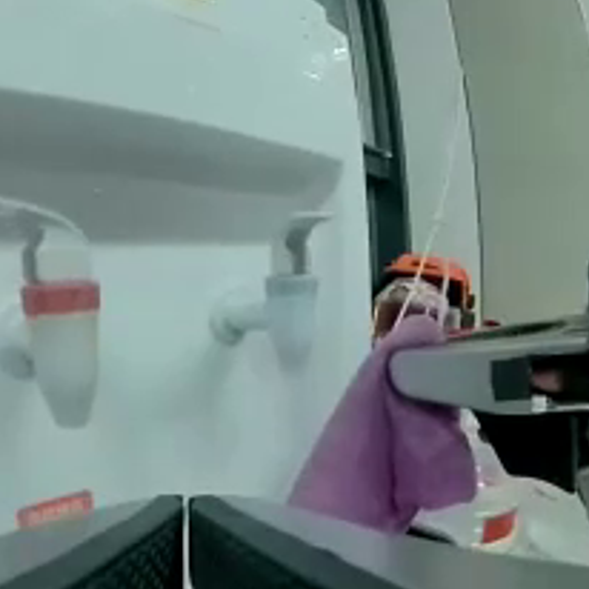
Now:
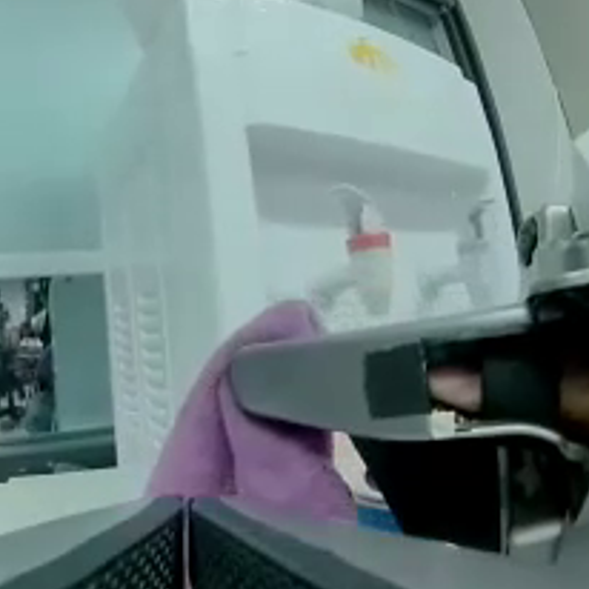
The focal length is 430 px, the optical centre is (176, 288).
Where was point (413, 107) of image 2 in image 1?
[219, 55]
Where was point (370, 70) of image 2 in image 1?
out of view
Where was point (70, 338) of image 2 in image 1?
out of view
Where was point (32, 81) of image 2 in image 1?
out of view
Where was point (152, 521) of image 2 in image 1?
on the gripper
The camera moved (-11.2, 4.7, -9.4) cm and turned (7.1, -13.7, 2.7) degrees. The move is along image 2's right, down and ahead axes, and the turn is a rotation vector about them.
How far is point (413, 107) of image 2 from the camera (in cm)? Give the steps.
Same point in image 1: (219, 55)
Lens distortion: too large to triangulate
Depth ≈ 27.5 cm
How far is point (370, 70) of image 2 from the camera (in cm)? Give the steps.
Same point in image 1: out of view, so can't triangulate
Depth ≈ 26.4 cm
